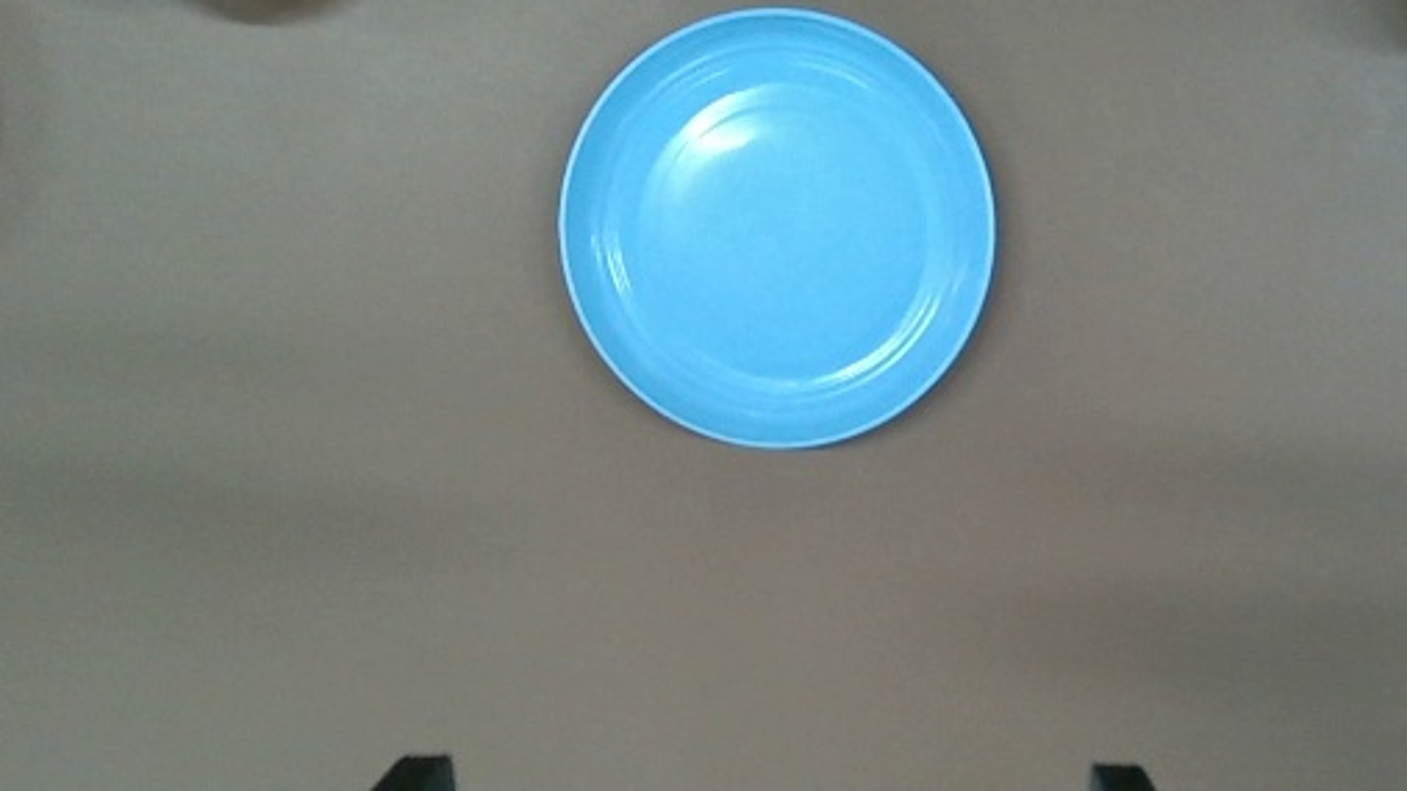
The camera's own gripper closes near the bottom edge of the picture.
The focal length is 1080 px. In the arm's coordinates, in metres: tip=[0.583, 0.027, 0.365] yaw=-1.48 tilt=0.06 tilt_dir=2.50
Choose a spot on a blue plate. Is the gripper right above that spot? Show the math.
Blue plate: pixel (781, 206)
Going straight down, the gripper lands at: (851, 406)
Offset right in the image ≈ -0.033 m
Offset up in the image ≈ 0.094 m
Image right, in the arm's axes = (cos(yaw), sin(yaw)) = (cos(-1.48), sin(-1.48)) = (0.091, -0.996)
Image up, in the arm's axes = (-sin(yaw), cos(yaw)) = (0.996, 0.091)
Move = offset right * image right + offset up * image up = -0.033 * (0.091, -0.996) + 0.094 * (0.996, 0.091) = (0.091, 0.041) m
Goal = tip + move = (0.583, 0.027) + (0.091, 0.041) = (0.674, 0.068) m
Length of the move = sqrt(0.091^2 + 0.041^2) = 0.100 m
Lined up (within 0.02 m)? 0.100 >= 0.02, so no
